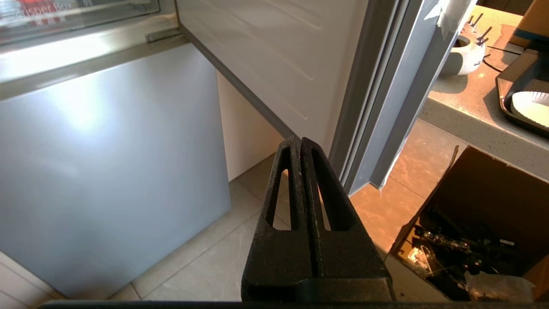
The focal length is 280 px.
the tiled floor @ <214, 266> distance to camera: 1.051 m
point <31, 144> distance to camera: 0.535 m
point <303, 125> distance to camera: 0.334 m
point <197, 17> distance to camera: 0.543 m
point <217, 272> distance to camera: 1.037 m
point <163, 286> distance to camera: 0.994 m
